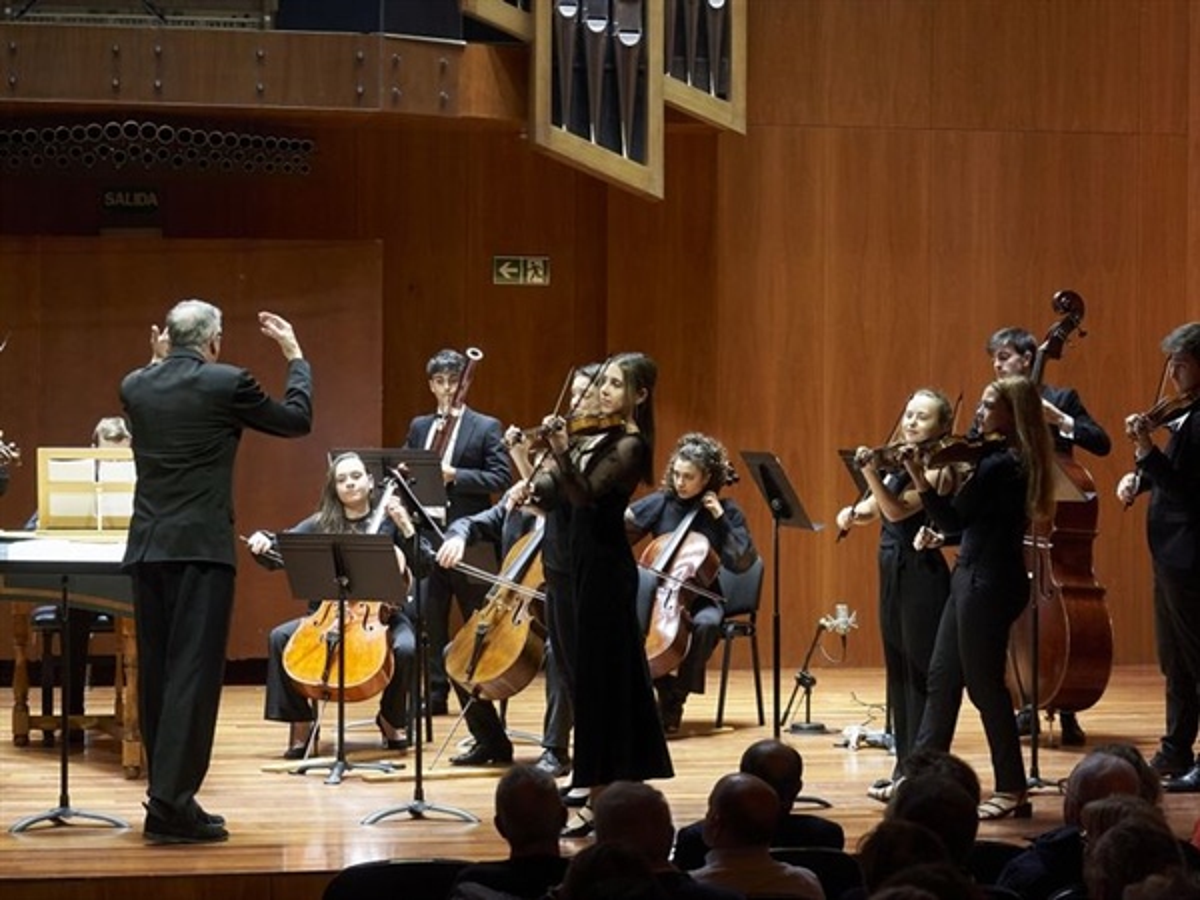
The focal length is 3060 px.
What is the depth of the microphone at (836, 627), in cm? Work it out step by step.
Edges: (819, 620), (846, 644)
Actual size parallel to the image plane ≈ 15.5 cm
Size in pixels = √((846 - 819)² + (644 - 620)²) = 36 px
Depth = focal length × actual size / size in pixels = 3060 × 15.5 / 36 = 1317.5 cm
